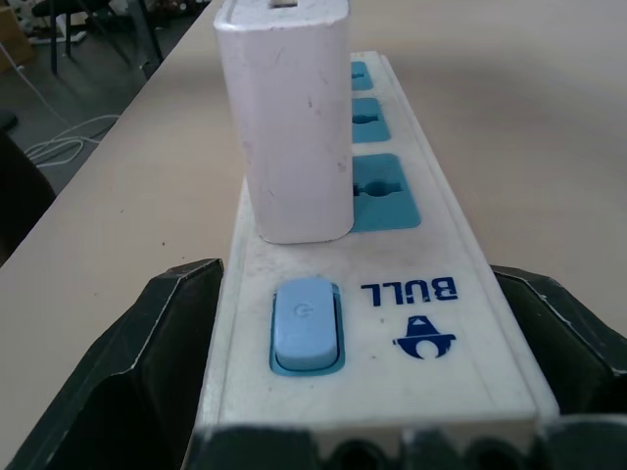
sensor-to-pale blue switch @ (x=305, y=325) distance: 0.07 m
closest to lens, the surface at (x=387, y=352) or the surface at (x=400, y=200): the surface at (x=387, y=352)
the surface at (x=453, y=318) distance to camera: 0.07 m
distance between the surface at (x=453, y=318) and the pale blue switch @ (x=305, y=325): 0.03 m
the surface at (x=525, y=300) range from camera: 0.07 m
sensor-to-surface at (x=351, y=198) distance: 0.08 m
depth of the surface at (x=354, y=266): 0.08 m
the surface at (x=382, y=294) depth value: 0.07 m
